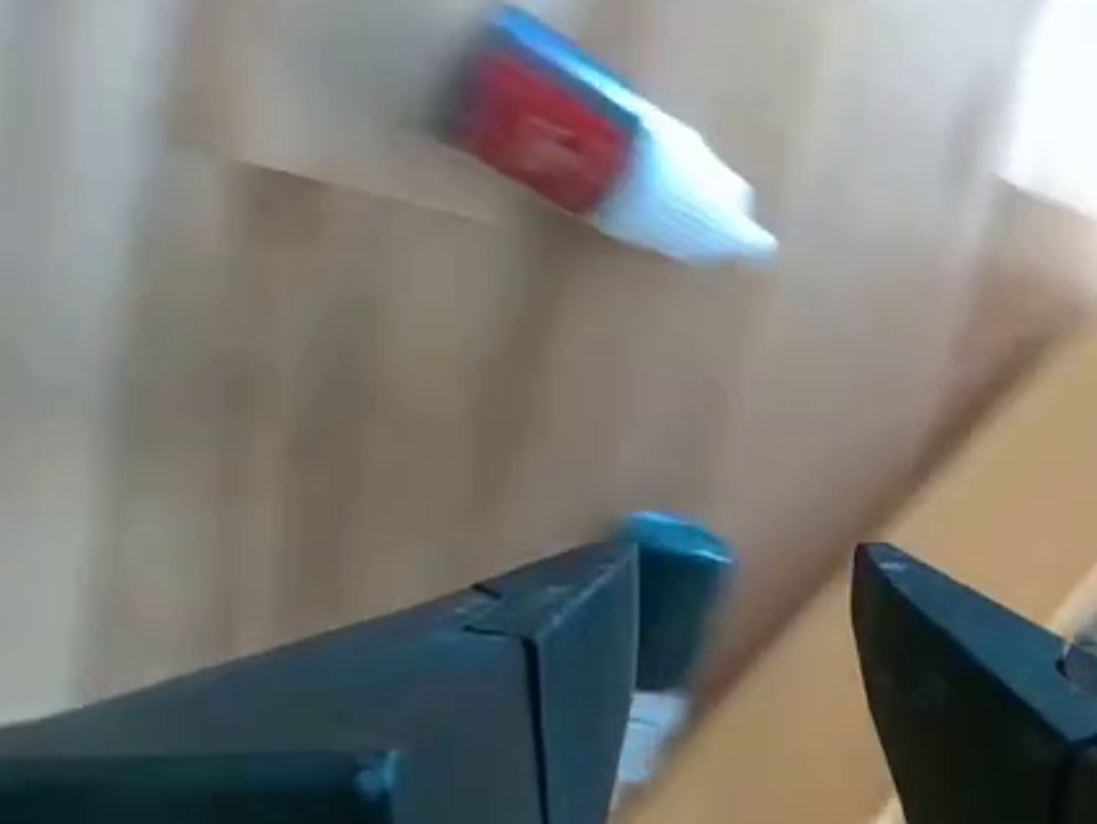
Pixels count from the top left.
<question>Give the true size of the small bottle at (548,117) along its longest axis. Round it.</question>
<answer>5 centimetres</answer>
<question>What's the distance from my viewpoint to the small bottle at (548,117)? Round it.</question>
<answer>10 centimetres</answer>
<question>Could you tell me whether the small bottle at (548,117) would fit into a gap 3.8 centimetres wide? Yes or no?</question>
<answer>yes</answer>
